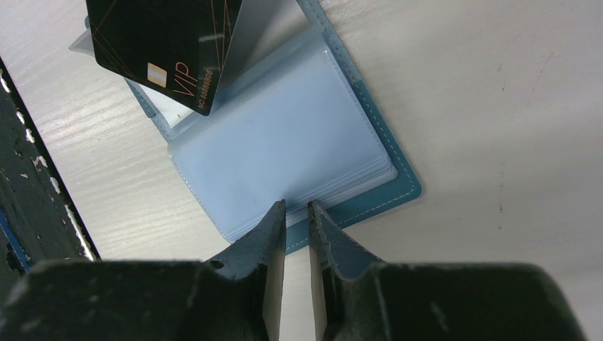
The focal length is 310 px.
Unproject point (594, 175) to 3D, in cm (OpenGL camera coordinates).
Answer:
(11.9, -0.2, -12.3)

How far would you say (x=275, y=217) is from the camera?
0.116 m

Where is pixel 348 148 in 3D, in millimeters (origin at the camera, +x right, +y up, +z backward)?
(21, 10, -136)

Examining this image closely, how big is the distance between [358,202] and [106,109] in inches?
5.93

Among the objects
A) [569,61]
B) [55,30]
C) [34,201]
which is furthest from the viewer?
[34,201]

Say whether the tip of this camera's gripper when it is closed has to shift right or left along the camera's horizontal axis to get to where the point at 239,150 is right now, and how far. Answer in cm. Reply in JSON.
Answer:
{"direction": "left", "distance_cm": 2.7}

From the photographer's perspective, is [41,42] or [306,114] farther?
[41,42]

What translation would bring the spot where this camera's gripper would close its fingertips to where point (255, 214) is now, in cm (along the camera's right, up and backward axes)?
(-2.1, -0.5, -0.5)

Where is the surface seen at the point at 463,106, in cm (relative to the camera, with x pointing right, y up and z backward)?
(6.9, 2.8, -12.9)

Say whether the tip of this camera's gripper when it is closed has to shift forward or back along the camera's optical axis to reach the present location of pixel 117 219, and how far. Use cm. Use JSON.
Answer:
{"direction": "forward", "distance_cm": 4.3}

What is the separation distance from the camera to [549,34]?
0.116m

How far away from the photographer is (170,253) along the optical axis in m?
0.188

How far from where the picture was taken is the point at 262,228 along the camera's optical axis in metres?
0.105

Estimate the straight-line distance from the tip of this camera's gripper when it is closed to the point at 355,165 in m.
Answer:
0.035

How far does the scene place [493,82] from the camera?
124 mm

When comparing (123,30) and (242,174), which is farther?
(242,174)

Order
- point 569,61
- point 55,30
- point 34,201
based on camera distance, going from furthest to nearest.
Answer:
point 34,201 > point 55,30 > point 569,61

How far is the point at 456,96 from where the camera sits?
129 mm

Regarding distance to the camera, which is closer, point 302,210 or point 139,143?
point 302,210

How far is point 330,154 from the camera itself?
0.138 metres

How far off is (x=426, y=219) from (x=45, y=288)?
0.142 meters

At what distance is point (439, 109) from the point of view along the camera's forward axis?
0.132m

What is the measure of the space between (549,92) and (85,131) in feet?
0.772

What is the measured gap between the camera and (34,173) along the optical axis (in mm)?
201

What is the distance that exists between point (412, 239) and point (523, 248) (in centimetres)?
4.7

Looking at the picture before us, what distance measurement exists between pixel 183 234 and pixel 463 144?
0.157 m
